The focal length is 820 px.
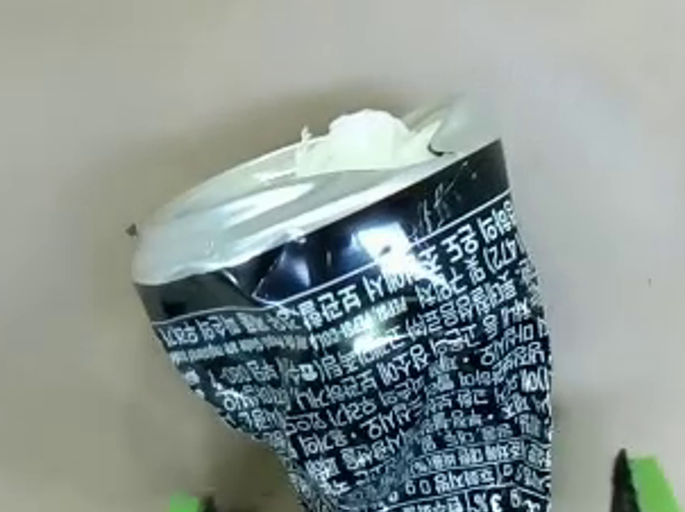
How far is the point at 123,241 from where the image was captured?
0.481 feet

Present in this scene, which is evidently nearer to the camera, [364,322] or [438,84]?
[364,322]

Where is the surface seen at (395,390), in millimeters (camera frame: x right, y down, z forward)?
(7, 18, 112)

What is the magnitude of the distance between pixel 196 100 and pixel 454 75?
4.7cm

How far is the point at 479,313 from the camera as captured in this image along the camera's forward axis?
11.3 cm

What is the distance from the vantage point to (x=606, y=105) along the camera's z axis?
0.501ft

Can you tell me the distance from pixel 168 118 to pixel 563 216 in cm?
7.7

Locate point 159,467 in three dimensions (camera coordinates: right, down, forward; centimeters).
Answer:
(-3.6, 4.2, 15.6)

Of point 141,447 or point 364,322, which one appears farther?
point 141,447

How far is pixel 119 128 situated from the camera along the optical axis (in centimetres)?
14.3

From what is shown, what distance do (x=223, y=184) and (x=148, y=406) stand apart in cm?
6.2

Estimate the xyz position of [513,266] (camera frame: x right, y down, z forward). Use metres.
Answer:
(0.024, 0.001, 0.114)

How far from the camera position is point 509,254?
11.3 cm

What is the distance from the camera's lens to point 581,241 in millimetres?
157

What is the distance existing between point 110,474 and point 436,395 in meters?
0.076

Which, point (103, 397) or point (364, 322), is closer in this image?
point (364, 322)

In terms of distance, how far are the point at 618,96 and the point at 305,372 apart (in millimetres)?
86

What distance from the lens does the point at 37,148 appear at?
0.141 m

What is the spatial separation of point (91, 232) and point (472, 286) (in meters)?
0.073

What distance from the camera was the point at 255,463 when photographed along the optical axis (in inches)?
6.24

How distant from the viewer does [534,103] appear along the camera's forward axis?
0.495ft
